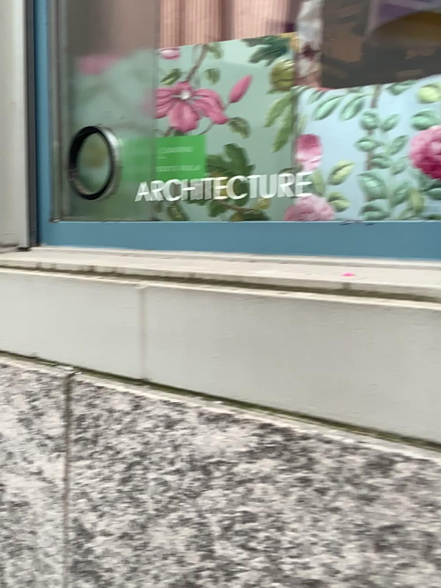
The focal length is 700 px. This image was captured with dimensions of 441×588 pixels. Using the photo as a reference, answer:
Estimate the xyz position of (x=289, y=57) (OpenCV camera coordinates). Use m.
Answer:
(0.12, -0.40, 1.19)

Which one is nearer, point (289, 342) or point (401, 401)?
point (401, 401)

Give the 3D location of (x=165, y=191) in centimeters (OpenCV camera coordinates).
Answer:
(-10, -18, 122)

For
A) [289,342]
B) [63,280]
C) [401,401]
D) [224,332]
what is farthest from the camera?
[63,280]

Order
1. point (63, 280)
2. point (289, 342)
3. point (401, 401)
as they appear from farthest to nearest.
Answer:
point (63, 280)
point (289, 342)
point (401, 401)

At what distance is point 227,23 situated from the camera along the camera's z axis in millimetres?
1450

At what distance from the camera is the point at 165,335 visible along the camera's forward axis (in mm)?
921

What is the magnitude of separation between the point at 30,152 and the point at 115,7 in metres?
0.41

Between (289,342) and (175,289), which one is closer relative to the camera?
(289,342)

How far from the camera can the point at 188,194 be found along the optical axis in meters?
1.20

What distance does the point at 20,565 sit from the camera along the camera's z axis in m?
1.12

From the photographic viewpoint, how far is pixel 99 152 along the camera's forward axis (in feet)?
4.34

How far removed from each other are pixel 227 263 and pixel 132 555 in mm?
420

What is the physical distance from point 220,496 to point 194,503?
45 millimetres

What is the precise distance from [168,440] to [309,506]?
0.69ft

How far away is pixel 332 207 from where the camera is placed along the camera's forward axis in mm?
998

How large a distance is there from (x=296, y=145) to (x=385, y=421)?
480 mm

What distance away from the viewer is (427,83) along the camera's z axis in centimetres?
91

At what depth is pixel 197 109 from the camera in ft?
4.19

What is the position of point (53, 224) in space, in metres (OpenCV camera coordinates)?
(-0.32, -0.13, 1.31)

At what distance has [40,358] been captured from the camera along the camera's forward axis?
1.09 metres

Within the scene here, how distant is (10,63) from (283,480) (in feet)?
3.05

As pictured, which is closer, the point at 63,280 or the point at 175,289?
the point at 175,289
